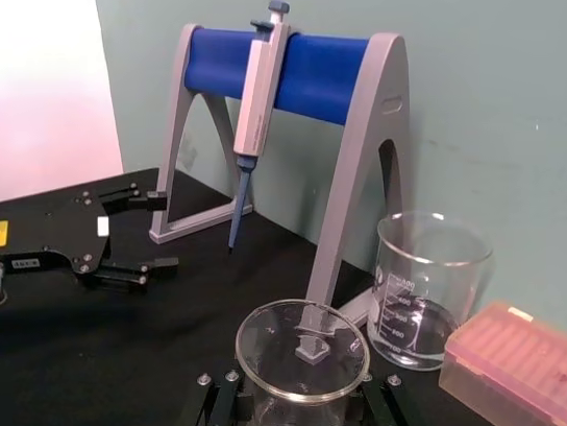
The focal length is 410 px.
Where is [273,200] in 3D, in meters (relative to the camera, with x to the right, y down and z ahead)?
(-0.015, -0.018, 0.618)

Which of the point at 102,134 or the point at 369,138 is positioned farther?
the point at 102,134

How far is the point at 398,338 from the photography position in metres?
0.36

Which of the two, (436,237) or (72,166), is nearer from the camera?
(436,237)

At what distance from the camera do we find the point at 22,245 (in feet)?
0.98

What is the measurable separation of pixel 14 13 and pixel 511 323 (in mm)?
998

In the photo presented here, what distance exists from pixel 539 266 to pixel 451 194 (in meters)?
0.10

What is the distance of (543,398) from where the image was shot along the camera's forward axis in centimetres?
28.6

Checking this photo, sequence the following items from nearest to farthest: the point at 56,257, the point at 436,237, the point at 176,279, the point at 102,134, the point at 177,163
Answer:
the point at 56,257 → the point at 436,237 → the point at 176,279 → the point at 177,163 → the point at 102,134

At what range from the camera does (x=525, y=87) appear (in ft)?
1.07

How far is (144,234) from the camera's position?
0.58 metres

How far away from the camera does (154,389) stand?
33.9cm

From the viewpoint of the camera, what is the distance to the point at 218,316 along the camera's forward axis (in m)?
0.43

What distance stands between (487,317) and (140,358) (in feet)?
1.02

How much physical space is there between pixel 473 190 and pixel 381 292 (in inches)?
5.10

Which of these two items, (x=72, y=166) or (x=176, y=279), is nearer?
(x=176, y=279)

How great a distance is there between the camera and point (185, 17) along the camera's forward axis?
0.66 m

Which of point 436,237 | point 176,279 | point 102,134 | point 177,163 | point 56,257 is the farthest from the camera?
point 102,134

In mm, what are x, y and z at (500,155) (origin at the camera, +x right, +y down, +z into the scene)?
(187, -50, 355)

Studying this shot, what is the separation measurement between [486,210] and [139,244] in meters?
0.42

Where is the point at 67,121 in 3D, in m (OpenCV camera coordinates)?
(-0.505, -0.213, 0.944)

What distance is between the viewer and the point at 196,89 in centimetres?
49.0

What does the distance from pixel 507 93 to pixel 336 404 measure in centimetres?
30.8
